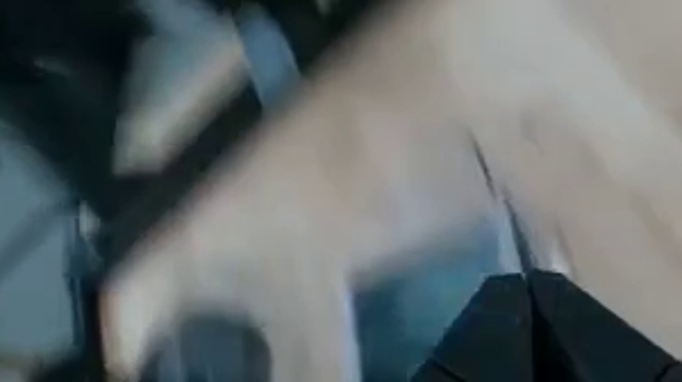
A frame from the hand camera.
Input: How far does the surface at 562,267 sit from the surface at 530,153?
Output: 84 millimeters.
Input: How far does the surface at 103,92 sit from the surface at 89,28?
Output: 22 millimeters.
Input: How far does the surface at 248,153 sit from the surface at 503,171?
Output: 285 millimeters.
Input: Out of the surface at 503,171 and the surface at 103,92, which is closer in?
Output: The surface at 103,92.
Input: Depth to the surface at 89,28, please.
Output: 266 millimeters.
